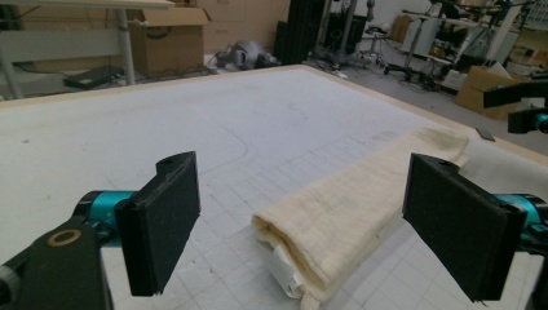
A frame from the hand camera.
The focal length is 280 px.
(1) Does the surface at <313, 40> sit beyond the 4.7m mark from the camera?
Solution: No
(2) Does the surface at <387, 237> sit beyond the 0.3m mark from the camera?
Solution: No
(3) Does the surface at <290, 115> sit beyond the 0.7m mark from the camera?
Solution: No
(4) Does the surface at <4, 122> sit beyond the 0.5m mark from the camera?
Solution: No
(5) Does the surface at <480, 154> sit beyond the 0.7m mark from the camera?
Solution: No
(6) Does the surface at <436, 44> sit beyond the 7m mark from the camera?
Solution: No
